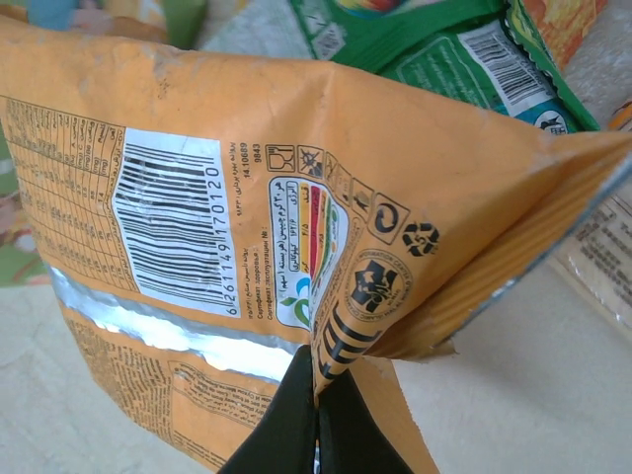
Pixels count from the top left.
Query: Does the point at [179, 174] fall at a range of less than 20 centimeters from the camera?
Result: yep
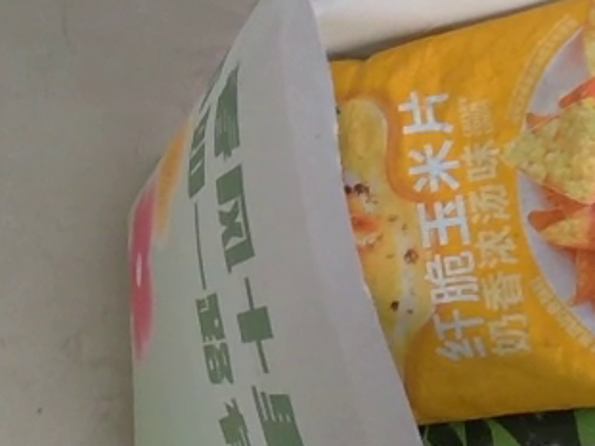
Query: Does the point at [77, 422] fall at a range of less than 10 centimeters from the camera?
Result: nope
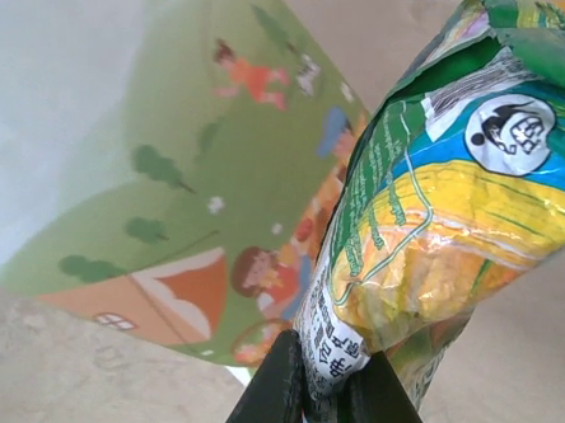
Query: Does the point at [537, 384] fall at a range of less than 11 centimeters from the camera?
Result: nope
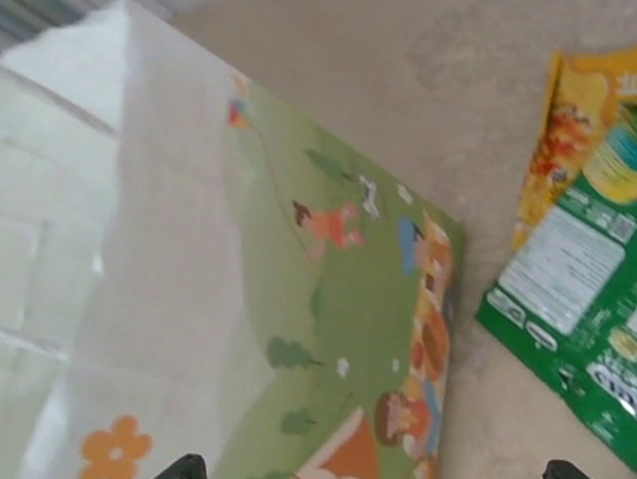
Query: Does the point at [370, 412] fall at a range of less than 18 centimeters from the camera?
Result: nope
